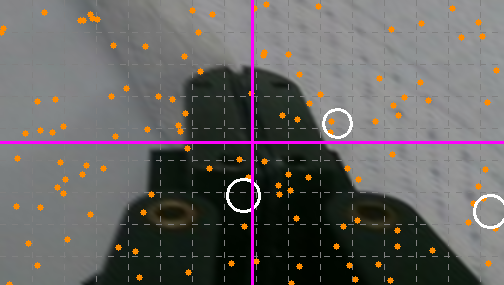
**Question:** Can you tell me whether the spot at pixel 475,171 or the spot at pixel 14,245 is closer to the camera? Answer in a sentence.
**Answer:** Of the two, the spot at pixel 475,171 and the spot at pixel 14,245, the one nearest the camera is the spot at pixel 14,245.

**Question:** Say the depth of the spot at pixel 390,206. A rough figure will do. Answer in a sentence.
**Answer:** The z-distance from the camera to the spot at pixel 390,206 is 8 centimetres.

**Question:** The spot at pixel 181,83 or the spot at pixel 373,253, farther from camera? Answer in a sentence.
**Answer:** For the spot at pixel 181,83 versus the spot at pixel 373,253, the deeper object is the spot at pixel 181,83.

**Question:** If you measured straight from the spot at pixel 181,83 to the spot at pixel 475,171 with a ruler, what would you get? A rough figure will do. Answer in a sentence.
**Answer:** The segment joining the spot at pixel 181,83 and the spot at pixel 475,171 has a length of 6 centimetres.

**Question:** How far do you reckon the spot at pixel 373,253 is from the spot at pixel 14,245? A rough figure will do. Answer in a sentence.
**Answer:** The actual distance between the spot at pixel 373,253 and the spot at pixel 14,245 is close to 7 centimetres.

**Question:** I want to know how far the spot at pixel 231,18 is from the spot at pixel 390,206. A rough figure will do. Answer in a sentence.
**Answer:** A string stretched from the spot at pixel 231,18 to the spot at pixel 390,206 would measure 6 centimetres.

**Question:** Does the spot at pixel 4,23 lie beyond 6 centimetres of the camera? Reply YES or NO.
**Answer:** YES

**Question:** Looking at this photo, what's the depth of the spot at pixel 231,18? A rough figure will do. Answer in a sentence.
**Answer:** The range from the camera to the spot at pixel 231,18 is 13 centimetres.

